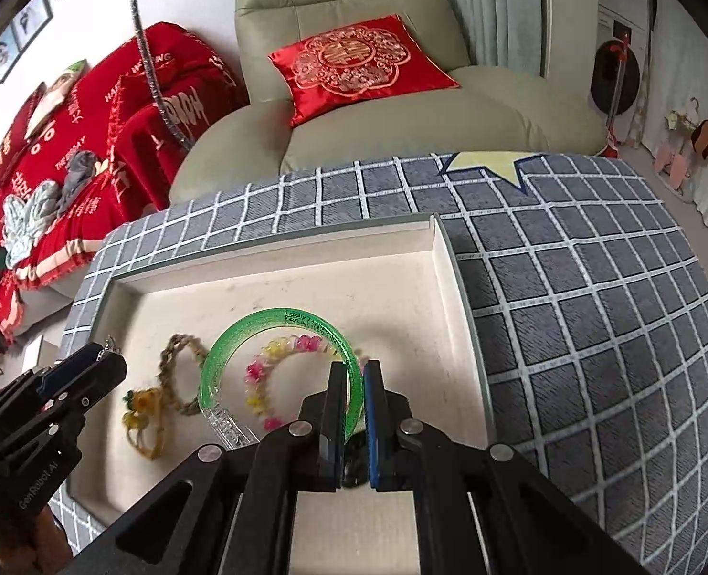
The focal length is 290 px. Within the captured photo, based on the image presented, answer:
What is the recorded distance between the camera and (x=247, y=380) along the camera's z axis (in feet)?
0.54

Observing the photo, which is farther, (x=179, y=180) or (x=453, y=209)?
(x=179, y=180)

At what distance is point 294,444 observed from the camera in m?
0.07

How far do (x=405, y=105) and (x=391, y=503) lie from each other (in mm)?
641

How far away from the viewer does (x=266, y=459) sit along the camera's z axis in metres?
0.06

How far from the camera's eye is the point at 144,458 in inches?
5.64

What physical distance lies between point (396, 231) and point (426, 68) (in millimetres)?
655

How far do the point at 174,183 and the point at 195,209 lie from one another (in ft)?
0.99

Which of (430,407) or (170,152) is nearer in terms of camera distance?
(430,407)

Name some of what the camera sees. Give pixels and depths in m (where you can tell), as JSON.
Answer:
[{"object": "green bangle", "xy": [246, 344]}, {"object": "grey checked cloth", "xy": [575, 306], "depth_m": 0.158}]

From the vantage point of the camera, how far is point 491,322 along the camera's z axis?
0.17m

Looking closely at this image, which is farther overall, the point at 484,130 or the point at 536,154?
the point at 484,130

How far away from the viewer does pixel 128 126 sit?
1.684 ft

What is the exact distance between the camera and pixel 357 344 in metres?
0.17

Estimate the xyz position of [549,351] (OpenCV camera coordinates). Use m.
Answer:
(0.119, 0.038, 0.147)

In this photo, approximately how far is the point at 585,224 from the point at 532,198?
0.06 metres

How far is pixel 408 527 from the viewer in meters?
0.11

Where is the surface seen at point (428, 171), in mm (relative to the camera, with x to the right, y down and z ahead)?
(70, -110, 256)
